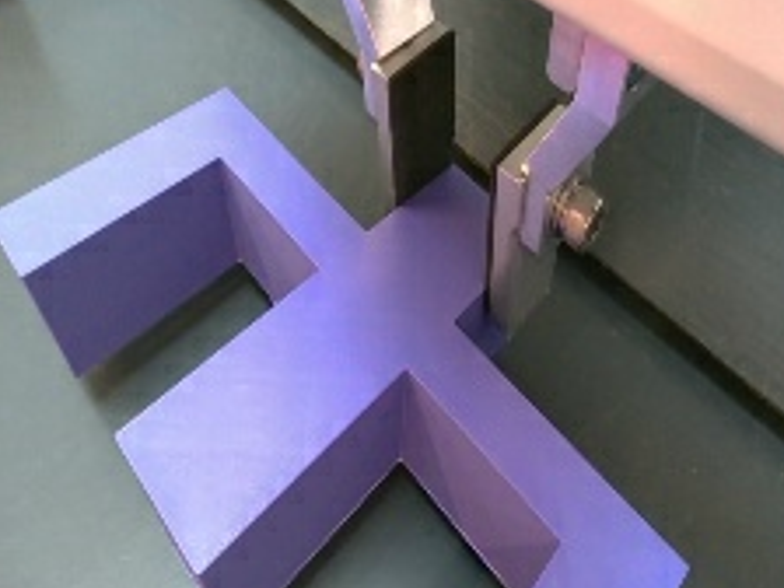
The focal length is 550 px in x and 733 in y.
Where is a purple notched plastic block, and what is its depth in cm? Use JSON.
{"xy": [362, 365], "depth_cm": 12.3}
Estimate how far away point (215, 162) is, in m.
0.150
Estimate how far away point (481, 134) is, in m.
0.201
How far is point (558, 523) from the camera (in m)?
0.107
